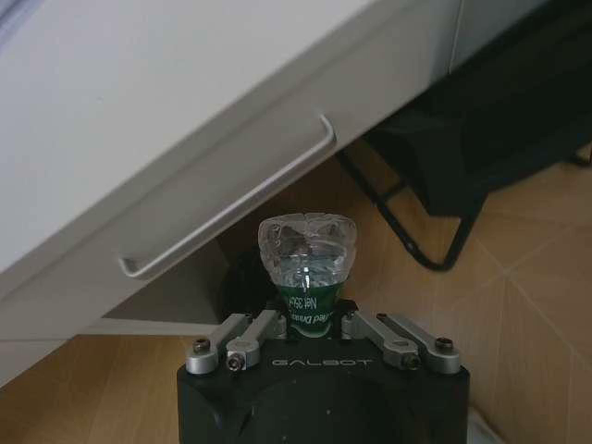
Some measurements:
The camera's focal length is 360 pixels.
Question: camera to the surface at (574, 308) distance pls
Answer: 0.833 m

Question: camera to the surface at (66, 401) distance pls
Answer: 1.064 m

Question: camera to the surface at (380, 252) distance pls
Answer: 0.985 m

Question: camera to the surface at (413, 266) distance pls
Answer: 0.951 m

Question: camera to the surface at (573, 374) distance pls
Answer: 0.792 m

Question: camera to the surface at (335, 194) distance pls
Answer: 1.082 m

